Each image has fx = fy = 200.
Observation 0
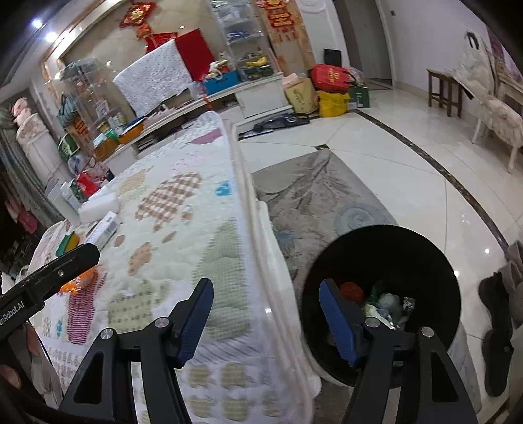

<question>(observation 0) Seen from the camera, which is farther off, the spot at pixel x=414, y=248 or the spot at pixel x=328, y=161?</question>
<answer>the spot at pixel x=328, y=161</answer>
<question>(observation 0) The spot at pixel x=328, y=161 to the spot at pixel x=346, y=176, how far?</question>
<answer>184mm</answer>
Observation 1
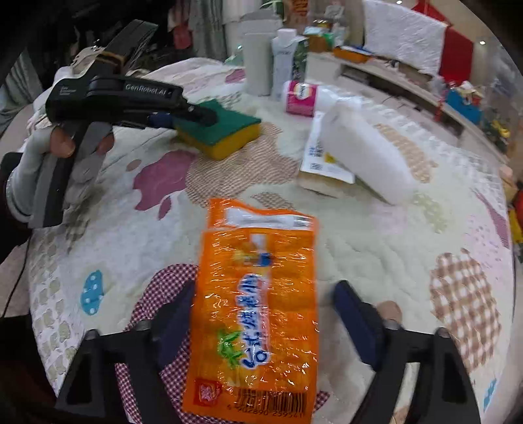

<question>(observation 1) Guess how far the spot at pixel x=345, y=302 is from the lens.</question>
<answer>90mm</answer>
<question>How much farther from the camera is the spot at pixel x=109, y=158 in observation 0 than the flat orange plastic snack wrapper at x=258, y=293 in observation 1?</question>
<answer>1371mm</answer>
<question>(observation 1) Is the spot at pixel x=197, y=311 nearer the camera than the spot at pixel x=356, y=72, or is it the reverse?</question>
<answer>the spot at pixel x=197, y=311</answer>
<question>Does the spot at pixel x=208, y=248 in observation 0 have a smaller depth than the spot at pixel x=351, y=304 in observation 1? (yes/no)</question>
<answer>no</answer>
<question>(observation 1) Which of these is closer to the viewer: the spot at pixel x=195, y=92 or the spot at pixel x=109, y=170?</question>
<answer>the spot at pixel x=109, y=170</answer>
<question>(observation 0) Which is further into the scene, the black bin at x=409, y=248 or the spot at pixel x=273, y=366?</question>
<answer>the black bin at x=409, y=248</answer>
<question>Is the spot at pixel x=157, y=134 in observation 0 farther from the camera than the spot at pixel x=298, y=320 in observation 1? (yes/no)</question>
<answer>yes</answer>
